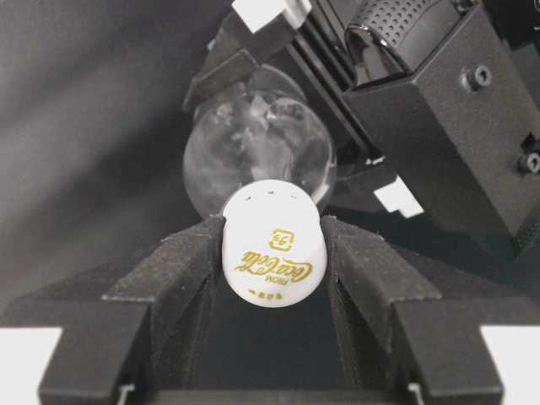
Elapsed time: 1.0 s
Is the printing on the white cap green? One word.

Yellow

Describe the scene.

A white bottle cap with yellow Coca-Cola printing sits between two dark gripper fingers. Behind it is a clear, rounded transparent object, and a black device with screws and a mesh-covered part is at the upper right. The surface below is dark.

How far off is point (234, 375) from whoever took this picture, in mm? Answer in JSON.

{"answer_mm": 403}

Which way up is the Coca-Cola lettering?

Roughly upside down

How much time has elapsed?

1.0 s

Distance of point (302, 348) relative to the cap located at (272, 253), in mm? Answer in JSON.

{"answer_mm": 255}

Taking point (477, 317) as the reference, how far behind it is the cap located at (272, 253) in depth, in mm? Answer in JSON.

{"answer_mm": 80}

